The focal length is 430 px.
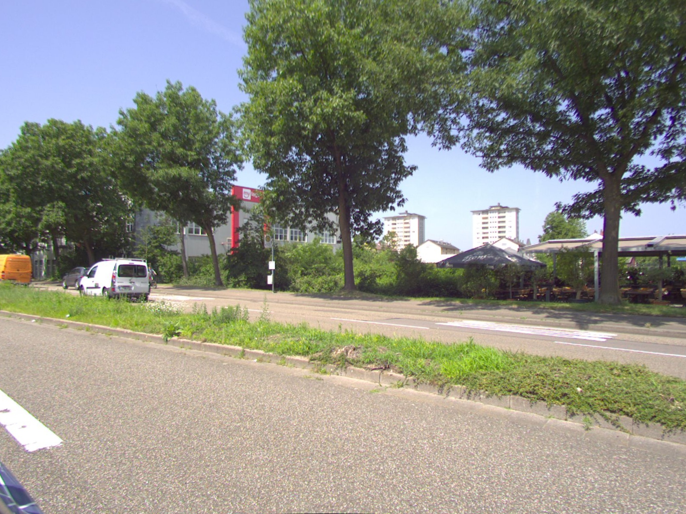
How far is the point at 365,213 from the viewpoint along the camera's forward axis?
24.2m

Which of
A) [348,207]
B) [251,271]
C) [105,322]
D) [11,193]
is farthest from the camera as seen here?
[11,193]

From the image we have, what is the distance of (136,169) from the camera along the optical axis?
93.7 feet

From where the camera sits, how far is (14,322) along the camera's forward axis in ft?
36.8

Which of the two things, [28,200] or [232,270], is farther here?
[28,200]

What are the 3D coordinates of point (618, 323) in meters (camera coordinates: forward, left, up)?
(11.98, -7.58, -1.79)

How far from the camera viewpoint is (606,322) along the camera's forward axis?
12.0m

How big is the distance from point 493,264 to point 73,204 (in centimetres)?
3969

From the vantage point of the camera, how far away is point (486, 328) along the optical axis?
11.3 metres

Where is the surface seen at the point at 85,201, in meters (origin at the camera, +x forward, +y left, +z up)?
(44.03, 26.95, 5.68)

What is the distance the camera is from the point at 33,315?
1148 cm

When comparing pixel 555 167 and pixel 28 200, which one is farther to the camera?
pixel 28 200

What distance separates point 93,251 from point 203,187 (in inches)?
1219

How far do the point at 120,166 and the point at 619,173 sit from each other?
995 inches

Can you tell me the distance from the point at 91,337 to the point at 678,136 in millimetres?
17040

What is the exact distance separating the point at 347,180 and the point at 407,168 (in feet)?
10.9

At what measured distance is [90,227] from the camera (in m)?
43.3

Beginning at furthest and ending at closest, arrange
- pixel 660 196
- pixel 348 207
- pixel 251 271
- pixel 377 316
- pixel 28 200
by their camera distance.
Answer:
1. pixel 28 200
2. pixel 251 271
3. pixel 348 207
4. pixel 660 196
5. pixel 377 316

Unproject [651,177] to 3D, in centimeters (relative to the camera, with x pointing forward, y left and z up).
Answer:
(1420, -1003, 250)

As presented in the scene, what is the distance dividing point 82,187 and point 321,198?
35.4 m

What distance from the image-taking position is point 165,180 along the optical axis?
24.4 metres

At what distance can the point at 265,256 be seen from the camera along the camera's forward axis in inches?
1404

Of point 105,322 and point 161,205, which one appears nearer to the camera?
point 105,322
